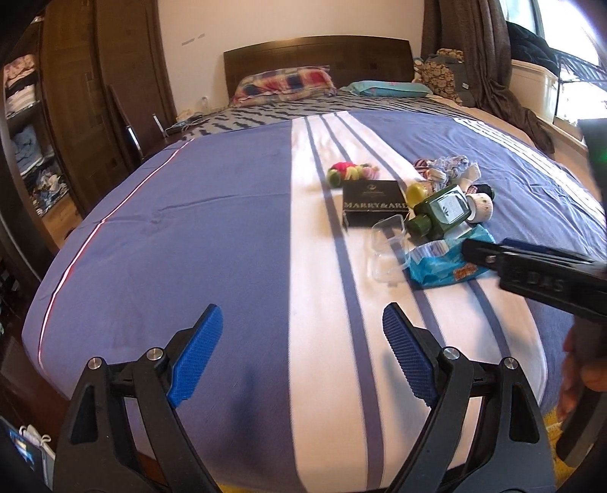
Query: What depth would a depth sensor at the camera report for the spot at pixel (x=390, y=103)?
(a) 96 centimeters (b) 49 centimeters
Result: (a) 96 centimeters
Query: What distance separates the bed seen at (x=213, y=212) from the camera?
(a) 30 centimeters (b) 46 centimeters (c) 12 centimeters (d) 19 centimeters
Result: (a) 30 centimeters
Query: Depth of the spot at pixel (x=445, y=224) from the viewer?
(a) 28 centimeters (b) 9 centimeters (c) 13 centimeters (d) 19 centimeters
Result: (d) 19 centimeters
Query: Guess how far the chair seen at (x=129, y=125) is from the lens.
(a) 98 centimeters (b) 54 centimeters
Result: (a) 98 centimeters
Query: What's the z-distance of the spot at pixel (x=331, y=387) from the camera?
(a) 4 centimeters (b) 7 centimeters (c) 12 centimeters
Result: (c) 12 centimeters
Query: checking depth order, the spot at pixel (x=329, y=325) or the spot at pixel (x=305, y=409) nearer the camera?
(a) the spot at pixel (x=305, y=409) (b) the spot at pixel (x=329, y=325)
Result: (a) the spot at pixel (x=305, y=409)
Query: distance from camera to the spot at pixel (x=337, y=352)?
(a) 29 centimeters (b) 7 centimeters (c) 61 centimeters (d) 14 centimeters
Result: (d) 14 centimeters
